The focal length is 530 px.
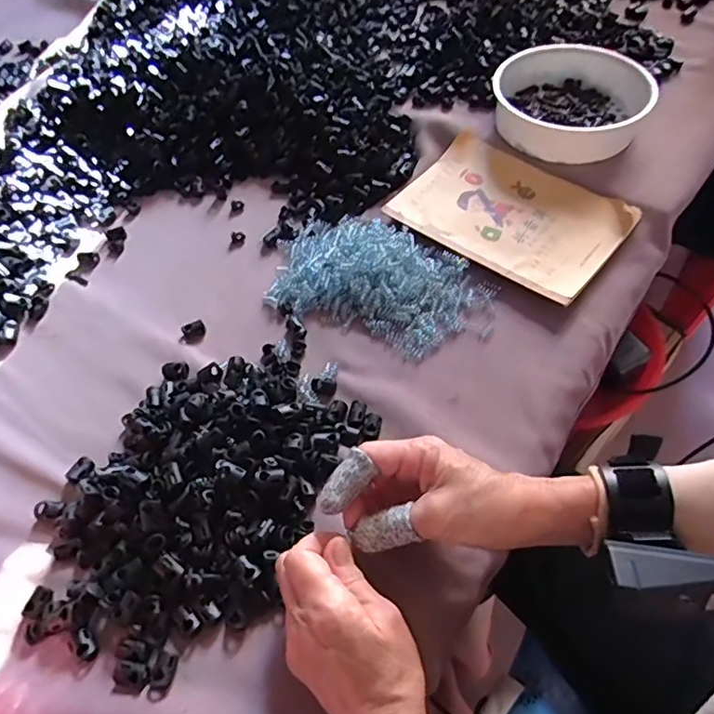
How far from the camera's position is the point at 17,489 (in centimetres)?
41.4

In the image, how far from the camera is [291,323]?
48.1 cm

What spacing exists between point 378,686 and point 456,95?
61.1 centimetres

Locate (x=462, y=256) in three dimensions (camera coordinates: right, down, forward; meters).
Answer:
(0.100, -0.094, 0.502)

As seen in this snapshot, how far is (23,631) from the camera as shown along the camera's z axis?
1.155 feet

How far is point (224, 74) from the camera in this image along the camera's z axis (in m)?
0.62

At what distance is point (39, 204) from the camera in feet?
1.88

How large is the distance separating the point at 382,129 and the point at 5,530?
517mm

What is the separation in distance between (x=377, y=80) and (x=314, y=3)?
6.00 inches

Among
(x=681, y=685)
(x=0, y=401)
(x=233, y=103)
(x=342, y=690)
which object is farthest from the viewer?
(x=233, y=103)

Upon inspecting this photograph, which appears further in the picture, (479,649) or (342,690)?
(479,649)

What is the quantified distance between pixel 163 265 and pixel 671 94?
0.61m

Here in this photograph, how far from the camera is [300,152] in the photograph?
0.60 m

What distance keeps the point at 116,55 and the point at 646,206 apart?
1.963ft

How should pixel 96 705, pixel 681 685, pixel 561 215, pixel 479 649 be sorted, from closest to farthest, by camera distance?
1. pixel 96 705
2. pixel 681 685
3. pixel 561 215
4. pixel 479 649

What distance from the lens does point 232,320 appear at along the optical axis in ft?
1.61

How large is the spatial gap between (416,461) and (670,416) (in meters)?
0.90

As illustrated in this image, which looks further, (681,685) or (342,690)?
(681,685)

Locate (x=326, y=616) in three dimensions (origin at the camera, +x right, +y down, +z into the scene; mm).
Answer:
(-16, 139, 281)

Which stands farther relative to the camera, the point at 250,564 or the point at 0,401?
the point at 0,401

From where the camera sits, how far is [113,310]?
50.7 cm

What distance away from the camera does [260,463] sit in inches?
14.94

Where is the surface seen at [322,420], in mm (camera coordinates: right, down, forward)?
(-26, 50, 416)
